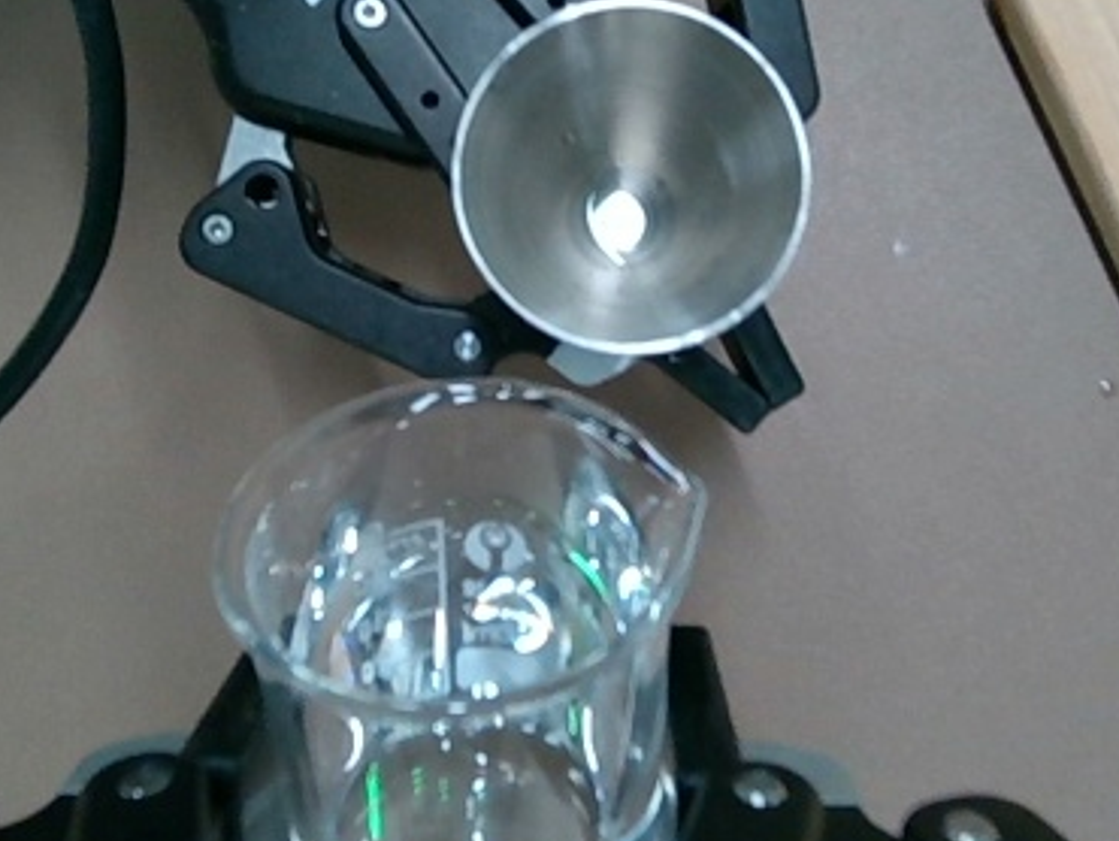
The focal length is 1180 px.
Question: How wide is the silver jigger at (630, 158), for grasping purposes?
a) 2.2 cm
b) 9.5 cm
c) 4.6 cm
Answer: c

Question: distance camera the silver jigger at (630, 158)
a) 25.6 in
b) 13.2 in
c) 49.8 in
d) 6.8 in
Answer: d

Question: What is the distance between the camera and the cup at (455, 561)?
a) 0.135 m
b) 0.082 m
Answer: a

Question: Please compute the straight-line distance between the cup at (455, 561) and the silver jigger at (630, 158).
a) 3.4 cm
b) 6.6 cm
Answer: b

